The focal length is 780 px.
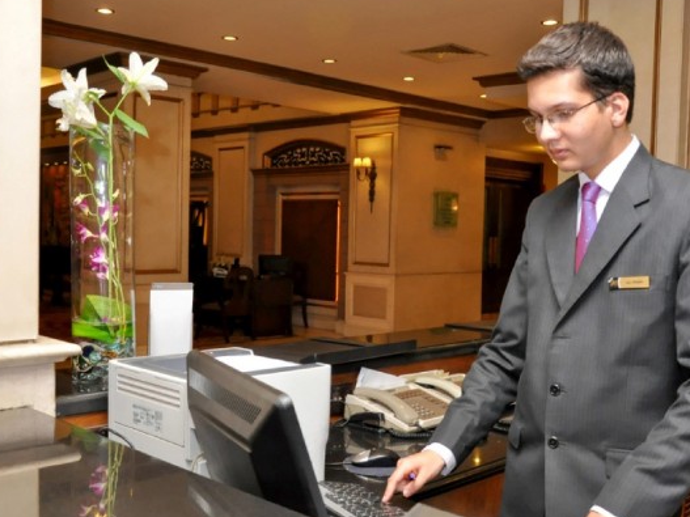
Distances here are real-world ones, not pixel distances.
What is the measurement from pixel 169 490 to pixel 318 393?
55 centimetres

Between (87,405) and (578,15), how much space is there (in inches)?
143

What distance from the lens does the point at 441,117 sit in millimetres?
10784

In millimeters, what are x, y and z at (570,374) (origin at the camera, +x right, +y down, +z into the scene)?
(420, 217, 1452)

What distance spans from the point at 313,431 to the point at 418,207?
9.28m

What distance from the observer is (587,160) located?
1.46 m

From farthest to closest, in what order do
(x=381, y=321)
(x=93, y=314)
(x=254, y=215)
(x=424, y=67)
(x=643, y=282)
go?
(x=254, y=215) > (x=381, y=321) > (x=424, y=67) > (x=93, y=314) > (x=643, y=282)

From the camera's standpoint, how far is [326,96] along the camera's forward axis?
946cm

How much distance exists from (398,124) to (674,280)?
30.0ft

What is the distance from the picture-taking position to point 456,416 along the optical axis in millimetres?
1576

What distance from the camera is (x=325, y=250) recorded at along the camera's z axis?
11850 millimetres

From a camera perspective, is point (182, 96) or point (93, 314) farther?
point (182, 96)

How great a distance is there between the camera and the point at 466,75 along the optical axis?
838cm

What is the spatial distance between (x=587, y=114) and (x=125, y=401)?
1180 mm

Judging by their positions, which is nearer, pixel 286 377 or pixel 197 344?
pixel 286 377

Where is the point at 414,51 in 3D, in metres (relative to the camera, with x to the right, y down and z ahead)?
(0.65, -1.93, 7.31)

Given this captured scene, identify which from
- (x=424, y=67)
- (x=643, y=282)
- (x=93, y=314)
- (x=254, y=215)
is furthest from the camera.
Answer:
(x=254, y=215)

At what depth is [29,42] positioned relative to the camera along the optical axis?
5.46ft

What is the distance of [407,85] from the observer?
914 centimetres

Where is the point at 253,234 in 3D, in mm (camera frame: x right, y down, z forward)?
(-1454, -374, 12455)

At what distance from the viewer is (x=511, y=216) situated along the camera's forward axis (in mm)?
13154

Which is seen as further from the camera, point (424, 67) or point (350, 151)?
point (350, 151)

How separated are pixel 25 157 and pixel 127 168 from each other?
0.50 m
